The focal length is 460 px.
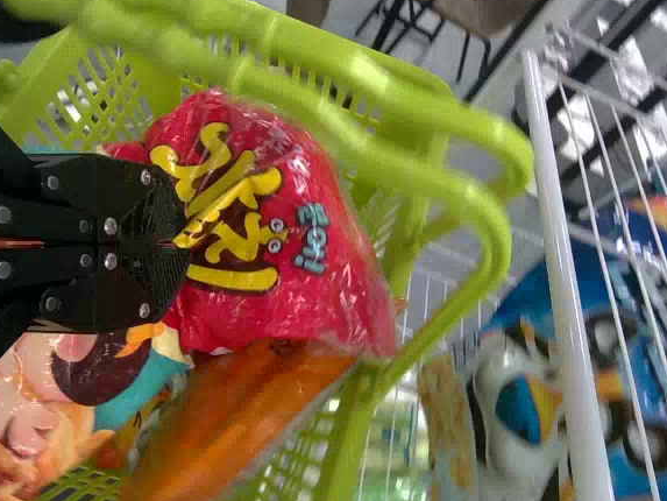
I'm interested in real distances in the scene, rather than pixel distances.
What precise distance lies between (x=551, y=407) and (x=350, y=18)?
204.2cm

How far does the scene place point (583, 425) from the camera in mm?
164

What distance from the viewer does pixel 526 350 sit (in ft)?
1.232

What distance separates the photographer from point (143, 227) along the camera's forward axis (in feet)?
0.483

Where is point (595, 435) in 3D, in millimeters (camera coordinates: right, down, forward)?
(93, 66, 161)

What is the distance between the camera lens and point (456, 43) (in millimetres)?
2257

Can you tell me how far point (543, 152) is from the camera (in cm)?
25.8

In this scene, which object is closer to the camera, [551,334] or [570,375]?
[570,375]

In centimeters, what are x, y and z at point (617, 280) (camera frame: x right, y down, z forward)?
(21.2, 2.2, 33.5)

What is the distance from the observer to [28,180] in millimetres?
108

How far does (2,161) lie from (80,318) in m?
0.045

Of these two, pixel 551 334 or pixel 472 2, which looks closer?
pixel 551 334

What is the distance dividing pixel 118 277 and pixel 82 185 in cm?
3.0

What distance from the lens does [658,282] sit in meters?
0.318

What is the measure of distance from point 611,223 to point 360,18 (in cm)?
195.4

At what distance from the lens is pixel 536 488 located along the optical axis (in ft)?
1.058

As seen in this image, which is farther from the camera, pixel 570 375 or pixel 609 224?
pixel 609 224
